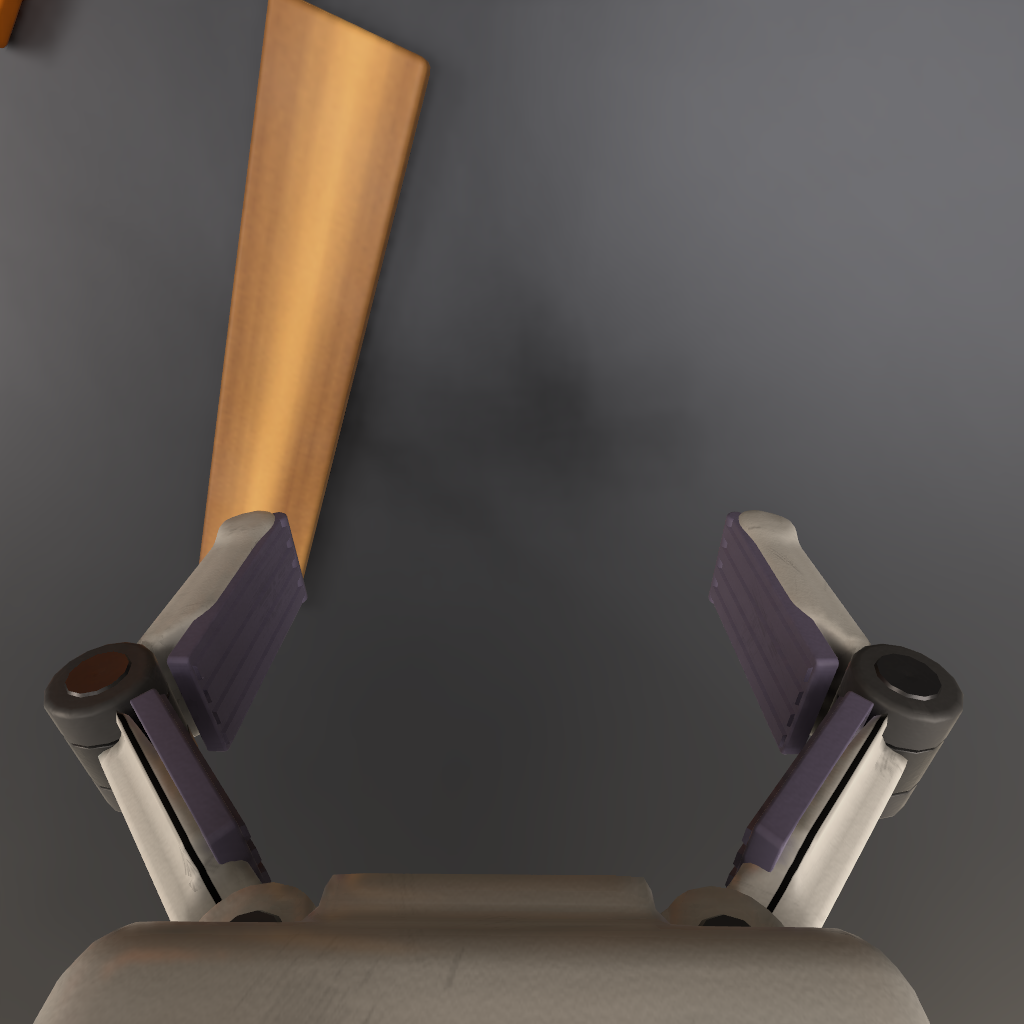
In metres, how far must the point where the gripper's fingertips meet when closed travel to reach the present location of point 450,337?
0.070

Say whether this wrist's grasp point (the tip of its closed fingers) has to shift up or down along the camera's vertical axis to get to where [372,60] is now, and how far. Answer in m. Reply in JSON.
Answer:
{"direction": "up", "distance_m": 0.108}

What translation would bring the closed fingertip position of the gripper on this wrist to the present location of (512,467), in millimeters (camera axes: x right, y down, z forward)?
(1, -24, 55)

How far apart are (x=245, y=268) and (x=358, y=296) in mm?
29

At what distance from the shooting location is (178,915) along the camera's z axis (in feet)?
0.226

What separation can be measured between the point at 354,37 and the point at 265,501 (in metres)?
0.126

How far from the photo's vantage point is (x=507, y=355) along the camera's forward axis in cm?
17.1

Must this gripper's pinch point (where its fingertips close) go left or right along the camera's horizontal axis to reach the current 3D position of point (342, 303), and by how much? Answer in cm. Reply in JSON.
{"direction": "left", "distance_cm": 4.4}

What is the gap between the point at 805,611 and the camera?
0.101 metres

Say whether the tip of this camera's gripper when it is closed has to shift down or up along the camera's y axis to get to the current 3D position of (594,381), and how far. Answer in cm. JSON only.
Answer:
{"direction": "up", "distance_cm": 4.9}

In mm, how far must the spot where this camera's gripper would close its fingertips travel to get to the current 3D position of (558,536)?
72

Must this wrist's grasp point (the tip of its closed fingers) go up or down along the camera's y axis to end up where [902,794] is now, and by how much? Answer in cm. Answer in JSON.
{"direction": "down", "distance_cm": 3.5}

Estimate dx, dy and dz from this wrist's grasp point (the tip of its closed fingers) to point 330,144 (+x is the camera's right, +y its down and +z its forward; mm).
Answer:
(-41, -95, 1)

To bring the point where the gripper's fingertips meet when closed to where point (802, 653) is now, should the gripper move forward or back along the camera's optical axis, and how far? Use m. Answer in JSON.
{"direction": "back", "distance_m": 0.040}

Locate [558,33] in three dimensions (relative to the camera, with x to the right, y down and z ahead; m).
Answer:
(0.010, -0.107, 0.131)

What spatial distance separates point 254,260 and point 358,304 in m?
0.027

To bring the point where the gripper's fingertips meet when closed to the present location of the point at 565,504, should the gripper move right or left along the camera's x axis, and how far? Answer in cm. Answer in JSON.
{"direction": "right", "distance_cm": 1.9}

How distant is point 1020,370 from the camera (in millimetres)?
171

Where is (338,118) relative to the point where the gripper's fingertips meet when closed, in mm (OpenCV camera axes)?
(-38, -99, -2)

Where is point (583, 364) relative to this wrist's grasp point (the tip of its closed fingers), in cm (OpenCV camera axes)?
(2.2, -5.3, 3.6)
